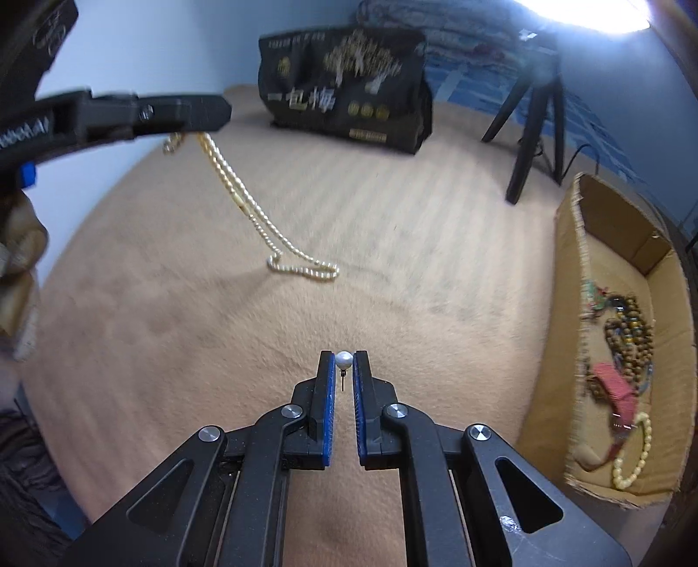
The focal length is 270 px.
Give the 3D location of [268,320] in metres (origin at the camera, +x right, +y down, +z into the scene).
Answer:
(-0.052, 0.021, 0.181)

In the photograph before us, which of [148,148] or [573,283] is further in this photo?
[148,148]

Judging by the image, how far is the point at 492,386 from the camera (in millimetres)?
143

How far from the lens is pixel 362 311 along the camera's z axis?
0.587 feet

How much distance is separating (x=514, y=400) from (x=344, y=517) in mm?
127

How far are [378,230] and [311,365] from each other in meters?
0.119

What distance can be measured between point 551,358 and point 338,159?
0.273m

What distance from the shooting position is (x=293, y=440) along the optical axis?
0.069m

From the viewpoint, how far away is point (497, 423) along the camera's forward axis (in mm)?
131

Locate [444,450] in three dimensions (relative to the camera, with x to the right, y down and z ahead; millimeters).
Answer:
(29, 47, 64)

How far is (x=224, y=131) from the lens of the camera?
1.168 feet

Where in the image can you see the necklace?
(244, 205)

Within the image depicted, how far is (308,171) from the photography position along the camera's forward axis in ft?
0.875

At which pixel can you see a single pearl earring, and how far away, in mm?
[343,360], 118 mm

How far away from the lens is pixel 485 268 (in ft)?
0.615

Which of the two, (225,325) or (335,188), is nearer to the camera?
(225,325)

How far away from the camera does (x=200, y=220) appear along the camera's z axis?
0.803 ft

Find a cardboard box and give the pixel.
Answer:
(580,279)

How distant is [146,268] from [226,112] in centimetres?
20.6

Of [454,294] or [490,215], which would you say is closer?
[454,294]
